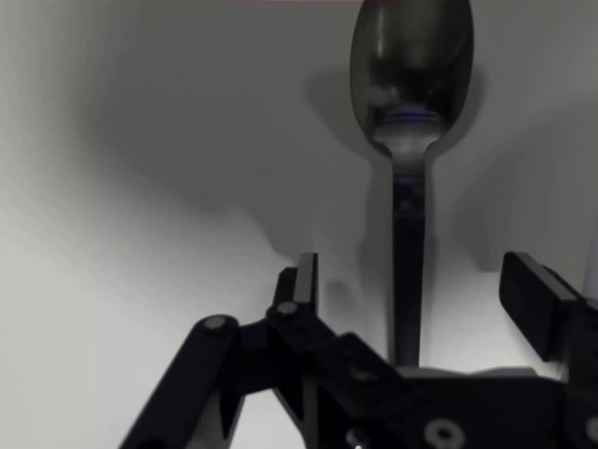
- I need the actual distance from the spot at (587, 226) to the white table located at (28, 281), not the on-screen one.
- Approximately 8.9 inches
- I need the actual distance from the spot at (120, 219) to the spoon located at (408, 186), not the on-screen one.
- Approximately 4.5 inches
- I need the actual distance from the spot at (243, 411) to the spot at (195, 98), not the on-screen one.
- Approximately 5.4 inches
